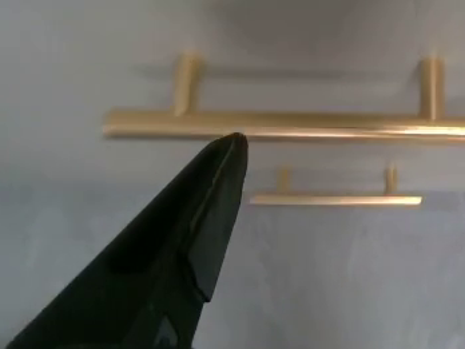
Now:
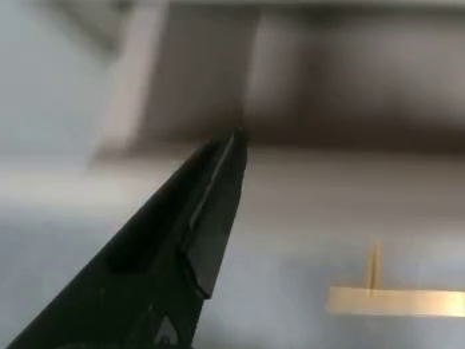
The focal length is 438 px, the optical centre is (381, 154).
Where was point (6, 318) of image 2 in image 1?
out of view
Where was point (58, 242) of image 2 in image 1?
out of view
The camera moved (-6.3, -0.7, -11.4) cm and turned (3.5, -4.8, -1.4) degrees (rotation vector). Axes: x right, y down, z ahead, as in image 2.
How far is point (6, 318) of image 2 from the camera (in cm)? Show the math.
Match in image 1: out of view, so can't triangulate
Estimated depth ~ 68.6 cm
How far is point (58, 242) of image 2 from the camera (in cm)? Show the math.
Match in image 1: out of view, so can't triangulate
Estimated depth ~ 71.1 cm
